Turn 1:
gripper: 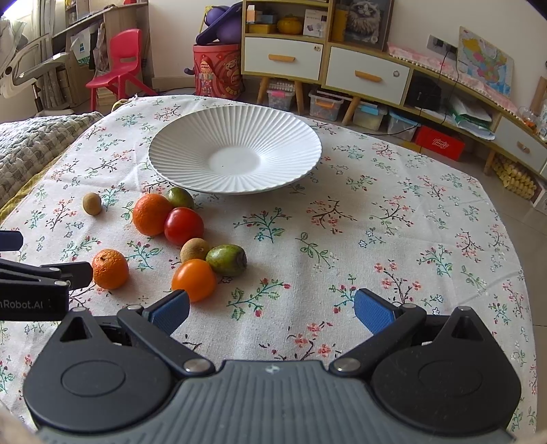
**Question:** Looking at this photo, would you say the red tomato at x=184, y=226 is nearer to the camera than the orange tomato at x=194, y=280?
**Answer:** no

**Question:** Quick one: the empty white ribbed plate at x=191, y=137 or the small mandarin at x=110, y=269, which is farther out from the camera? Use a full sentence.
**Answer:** Given the small mandarin at x=110, y=269 and the empty white ribbed plate at x=191, y=137, the farther one from the lens is the empty white ribbed plate.

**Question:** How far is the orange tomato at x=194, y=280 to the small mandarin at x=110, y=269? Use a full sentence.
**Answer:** Measured point to point, the orange tomato at x=194, y=280 and the small mandarin at x=110, y=269 are 7.6 cm apart.

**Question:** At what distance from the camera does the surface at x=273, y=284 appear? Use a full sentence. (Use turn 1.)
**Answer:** In camera coordinates, the surface at x=273, y=284 has a depth of 21.2 cm.

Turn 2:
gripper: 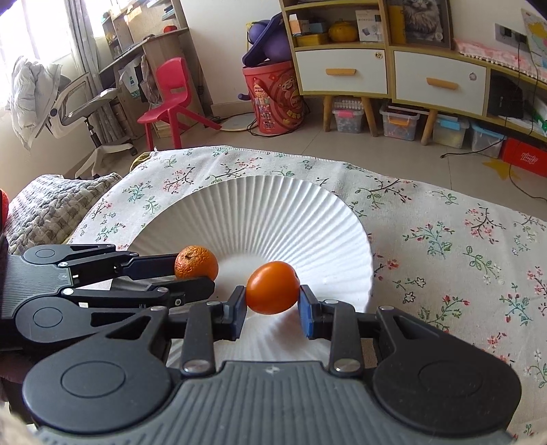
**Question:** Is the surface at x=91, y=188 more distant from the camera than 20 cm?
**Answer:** yes

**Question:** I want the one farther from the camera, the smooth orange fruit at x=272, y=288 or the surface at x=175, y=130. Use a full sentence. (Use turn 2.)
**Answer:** Of the smooth orange fruit at x=272, y=288 and the surface at x=175, y=130, the one sitting further away is the surface at x=175, y=130.

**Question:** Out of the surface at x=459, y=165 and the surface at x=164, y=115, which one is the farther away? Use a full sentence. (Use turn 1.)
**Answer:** Between the surface at x=459, y=165 and the surface at x=164, y=115, the one lying at greater depth is the surface at x=459, y=165.

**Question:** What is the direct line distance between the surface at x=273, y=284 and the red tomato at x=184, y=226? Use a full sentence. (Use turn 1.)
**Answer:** The actual distance between the surface at x=273, y=284 and the red tomato at x=184, y=226 is close to 9.4 cm.

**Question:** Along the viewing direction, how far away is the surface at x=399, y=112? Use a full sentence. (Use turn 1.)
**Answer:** The camera sees the surface at x=399, y=112 at a depth of 104.5 cm.

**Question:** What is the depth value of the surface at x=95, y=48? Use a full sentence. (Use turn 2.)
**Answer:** The distance from the camera to the surface at x=95, y=48 is 125.8 cm.

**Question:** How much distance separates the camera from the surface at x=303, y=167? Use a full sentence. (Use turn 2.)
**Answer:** The distance from the camera to the surface at x=303, y=167 is 31.5 cm.

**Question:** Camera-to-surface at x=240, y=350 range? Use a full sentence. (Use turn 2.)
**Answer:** The camera sees the surface at x=240, y=350 at a depth of 15.6 cm.

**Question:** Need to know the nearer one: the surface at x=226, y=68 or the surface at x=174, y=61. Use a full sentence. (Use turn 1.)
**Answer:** Of the surface at x=226, y=68 and the surface at x=174, y=61, the shallower in depth is the surface at x=226, y=68.

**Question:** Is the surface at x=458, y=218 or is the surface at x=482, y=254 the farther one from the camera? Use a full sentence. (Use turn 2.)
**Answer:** Between the surface at x=458, y=218 and the surface at x=482, y=254, the one lying at greater depth is the surface at x=458, y=218.

